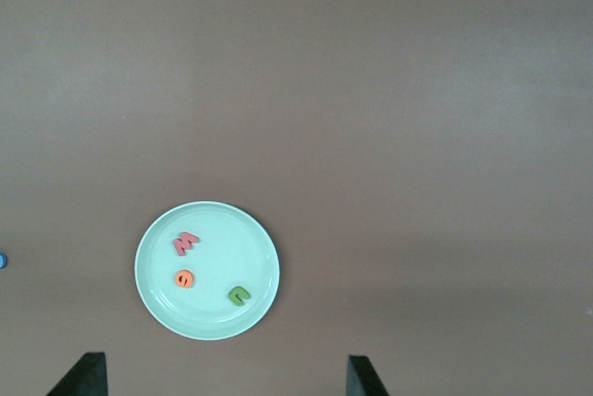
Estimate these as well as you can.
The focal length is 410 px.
| the blue plate located at column 232, row 255 along-axis offset from the fingertips | 0.41 m |
